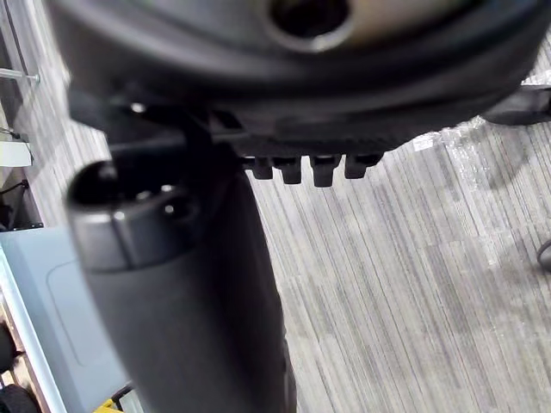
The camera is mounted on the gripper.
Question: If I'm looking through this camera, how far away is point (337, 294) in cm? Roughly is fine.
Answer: 85

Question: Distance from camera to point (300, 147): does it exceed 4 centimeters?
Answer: yes

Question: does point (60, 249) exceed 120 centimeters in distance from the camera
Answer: no

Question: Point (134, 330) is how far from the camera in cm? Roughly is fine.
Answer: 5

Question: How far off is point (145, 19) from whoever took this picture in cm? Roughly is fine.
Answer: 4

